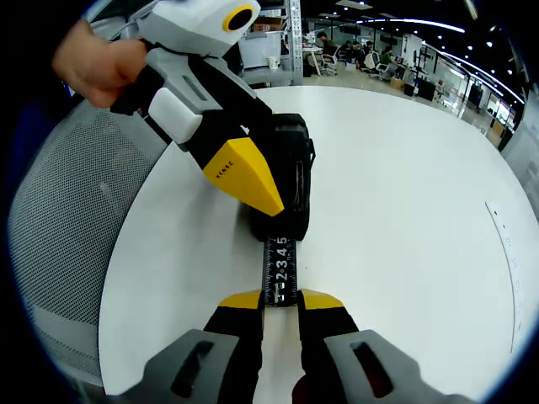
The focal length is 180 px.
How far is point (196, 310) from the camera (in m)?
0.120
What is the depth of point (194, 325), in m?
0.111
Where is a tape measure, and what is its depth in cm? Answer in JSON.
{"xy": [280, 277], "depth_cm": 11.5}
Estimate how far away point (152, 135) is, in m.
0.264
